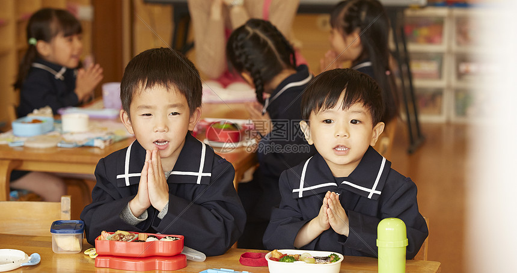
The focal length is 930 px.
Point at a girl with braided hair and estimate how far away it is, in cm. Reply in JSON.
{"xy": [269, 116], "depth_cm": 266.6}
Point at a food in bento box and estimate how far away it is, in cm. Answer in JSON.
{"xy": [303, 258], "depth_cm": 170.7}
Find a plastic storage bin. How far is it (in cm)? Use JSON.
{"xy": [67, 236], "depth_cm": 177.4}
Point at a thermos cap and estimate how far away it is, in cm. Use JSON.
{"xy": [391, 233], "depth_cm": 158.3}
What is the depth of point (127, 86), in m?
1.91
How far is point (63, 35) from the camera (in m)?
3.48
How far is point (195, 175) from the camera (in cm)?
192.6
